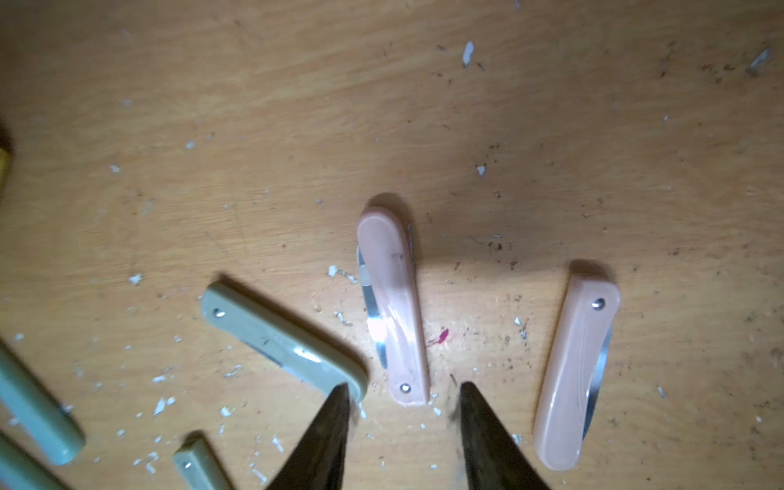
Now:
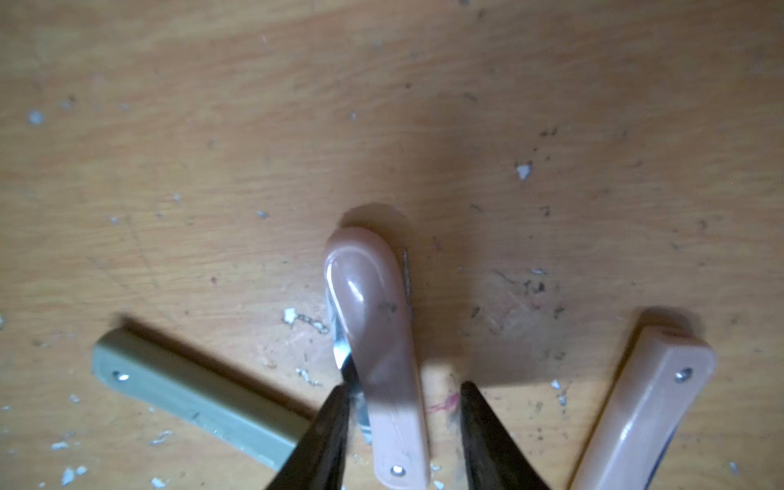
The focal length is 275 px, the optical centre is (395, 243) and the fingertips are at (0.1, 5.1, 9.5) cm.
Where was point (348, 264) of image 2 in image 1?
[371, 226]
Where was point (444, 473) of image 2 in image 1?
[441, 400]
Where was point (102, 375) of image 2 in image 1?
[206, 313]
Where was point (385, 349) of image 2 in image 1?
[395, 287]
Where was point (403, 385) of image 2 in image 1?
[408, 316]
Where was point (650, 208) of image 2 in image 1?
[564, 191]
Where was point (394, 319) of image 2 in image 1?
[401, 265]
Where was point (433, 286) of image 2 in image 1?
[427, 247]
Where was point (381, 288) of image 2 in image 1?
[393, 243]
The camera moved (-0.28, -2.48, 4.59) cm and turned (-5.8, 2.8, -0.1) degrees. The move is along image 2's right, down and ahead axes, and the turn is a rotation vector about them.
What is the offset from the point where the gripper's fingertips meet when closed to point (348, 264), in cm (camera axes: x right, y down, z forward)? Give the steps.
In image 1: (371, 226)
Lens distortion: small
Corrected for the turn = (371, 226) rotated by (5.8, -2.8, 0.1) degrees = (357, 198)
Shift in y = 198 - 264 = -66 px
Pixels from centre = 198 - 243 = -45 px
Depth = (focal length × move down - pixels from centre × move ahead) / shift = (275 × (-2.48) - (-45) × 4.59) / (-66) = (-682 - (-206.55)) / (-66) = -475.45 / (-66) = 7.2 cm
Right of the camera = (x - centre x) × depth / focal length = (348 - 395) × 7.2 / 275 = -1.2 cm
Down from the camera = (y - centre y) × depth / focal length = (264 - 243) × 7.2 / 275 = 0.5 cm
From the fingertips = (right, down, depth) - fingertips = (-1.2, 0.5, 7.2) - (0.1, 5.1, 9.5) = (-1.3, -4.6, -2.3) cm
Between the fingers? no
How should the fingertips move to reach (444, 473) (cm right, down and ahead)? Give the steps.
In image 1: (441, 400)
Lens distortion: small
Corrected for the turn = (441, 400) rotated by (5.8, -2.8, 0.1) degrees = (425, 364)
Shift in y = 364 - 473 = -109 px
Pixels from centre = 364 - 243 = 121 px
Depth = (focal length × move down - pixels from centre × move ahead) / shift = (275 × (-2.48) - 121 × 4.59) / (-109) = (-682 - 555.39) / (-109) = -1237.39 / (-109) = 11.4 cm
Right of the camera ≈ 2.1 cm
Down from the camera ≈ 8.9 cm
From the fingertips = (right, down, depth) - fingertips = (2.1, 8.9, 11.4) - (0.1, 5.1, 9.5) = (2.0, 3.8, 1.9) cm
Between the fingers? no
